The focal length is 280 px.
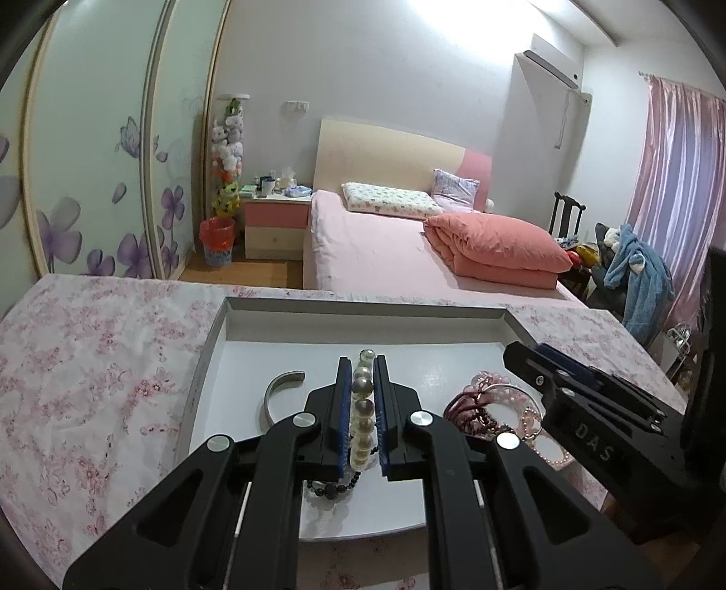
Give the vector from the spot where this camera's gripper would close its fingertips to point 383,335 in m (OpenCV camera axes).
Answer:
(0.022, 0.007, 0.152)

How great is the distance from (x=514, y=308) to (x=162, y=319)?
480mm

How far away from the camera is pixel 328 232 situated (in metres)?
1.349

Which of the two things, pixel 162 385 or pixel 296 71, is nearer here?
pixel 162 385

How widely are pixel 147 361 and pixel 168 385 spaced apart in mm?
39

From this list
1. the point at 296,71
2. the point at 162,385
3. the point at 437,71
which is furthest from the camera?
the point at 437,71

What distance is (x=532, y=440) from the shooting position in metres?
0.177

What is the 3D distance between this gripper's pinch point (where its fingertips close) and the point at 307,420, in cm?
5.6

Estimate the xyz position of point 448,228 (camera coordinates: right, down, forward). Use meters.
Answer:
(0.417, -0.322, 1.284)

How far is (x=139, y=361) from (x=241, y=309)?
0.116m

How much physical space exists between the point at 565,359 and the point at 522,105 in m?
2.821

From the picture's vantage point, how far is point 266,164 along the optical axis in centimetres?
184.6

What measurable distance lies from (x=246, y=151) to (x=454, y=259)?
65.06 inches

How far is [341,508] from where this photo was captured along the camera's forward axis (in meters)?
0.136

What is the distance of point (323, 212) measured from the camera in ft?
5.219

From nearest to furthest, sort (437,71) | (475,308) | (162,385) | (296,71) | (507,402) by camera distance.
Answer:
(162,385) → (507,402) → (475,308) → (296,71) → (437,71)

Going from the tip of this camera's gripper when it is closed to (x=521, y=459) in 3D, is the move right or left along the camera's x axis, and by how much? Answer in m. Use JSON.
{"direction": "right", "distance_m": 0.042}

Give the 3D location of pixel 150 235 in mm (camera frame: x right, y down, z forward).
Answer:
(-1117, -311, 1144)

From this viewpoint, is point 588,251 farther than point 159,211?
Yes

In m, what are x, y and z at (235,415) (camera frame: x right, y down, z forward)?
(-0.094, 0.089, 0.179)

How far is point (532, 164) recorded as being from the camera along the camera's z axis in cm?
216.8

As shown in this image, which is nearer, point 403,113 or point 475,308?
point 475,308

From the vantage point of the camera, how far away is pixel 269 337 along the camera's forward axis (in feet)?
0.833

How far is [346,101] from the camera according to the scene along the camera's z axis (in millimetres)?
1706

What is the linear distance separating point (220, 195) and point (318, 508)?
2.040 metres

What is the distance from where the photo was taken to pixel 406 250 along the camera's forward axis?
132.1 cm

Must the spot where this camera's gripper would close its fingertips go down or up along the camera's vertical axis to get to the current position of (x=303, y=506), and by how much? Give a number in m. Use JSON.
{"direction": "down", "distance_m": 0.095}
